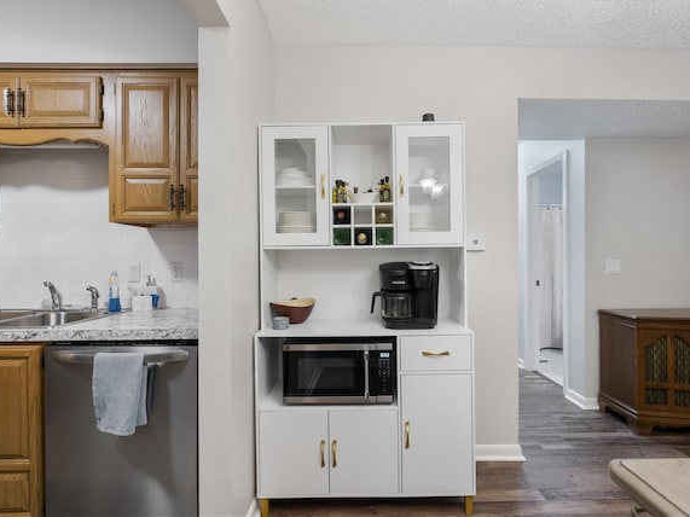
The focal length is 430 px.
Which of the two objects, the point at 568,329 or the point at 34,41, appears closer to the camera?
the point at 34,41

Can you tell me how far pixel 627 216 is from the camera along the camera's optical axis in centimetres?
348

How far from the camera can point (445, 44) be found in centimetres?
268

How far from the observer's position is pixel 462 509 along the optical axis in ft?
6.96

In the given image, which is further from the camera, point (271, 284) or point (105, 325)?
point (271, 284)

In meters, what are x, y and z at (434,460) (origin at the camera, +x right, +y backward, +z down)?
(0.44, -2.09, 1.00)

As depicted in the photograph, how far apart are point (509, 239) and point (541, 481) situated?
142 cm

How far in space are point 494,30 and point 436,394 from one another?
2132mm

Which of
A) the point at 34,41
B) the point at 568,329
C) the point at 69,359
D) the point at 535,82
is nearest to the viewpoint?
the point at 69,359

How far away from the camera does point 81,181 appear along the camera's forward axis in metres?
2.61

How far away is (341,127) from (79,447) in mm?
1945

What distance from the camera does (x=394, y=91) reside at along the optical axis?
8.89 feet

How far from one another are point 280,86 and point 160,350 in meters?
1.78

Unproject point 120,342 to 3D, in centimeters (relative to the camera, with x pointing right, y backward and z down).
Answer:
(-96, -186, 36)

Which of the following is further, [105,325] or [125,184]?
[125,184]

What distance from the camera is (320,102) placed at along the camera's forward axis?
271cm

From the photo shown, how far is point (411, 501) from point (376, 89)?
2.40 metres

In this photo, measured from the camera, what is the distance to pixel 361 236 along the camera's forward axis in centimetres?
232

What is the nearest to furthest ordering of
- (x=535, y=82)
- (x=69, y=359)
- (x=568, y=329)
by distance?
(x=69, y=359)
(x=535, y=82)
(x=568, y=329)

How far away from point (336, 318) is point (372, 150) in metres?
1.08

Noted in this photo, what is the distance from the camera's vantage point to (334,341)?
7.07 ft

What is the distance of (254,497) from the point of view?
2123mm

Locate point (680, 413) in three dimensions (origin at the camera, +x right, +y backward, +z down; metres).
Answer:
(2.38, -2.94, 1.10)
